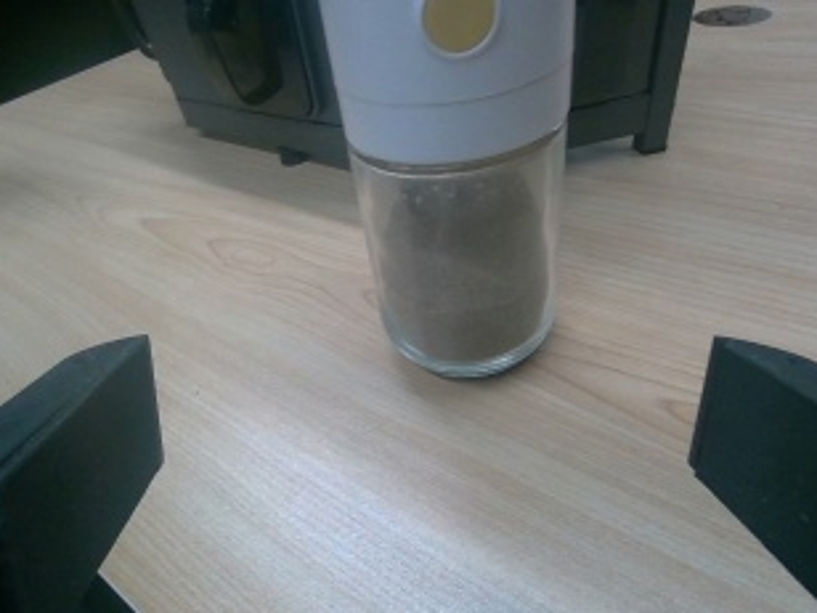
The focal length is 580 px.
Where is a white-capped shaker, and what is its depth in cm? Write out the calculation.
Location: (457, 187)
Edges: (356, 189), (558, 189)
Apparent size = 558 - 356 = 202 px
Physical size ≈ 5.6 cm
Depth = focal length × physical size / apparent size = 580 × 5.6 / 202 = 16.1 cm
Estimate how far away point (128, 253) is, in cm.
30.4
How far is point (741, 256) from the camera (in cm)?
22.6
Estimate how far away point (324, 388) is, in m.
0.21
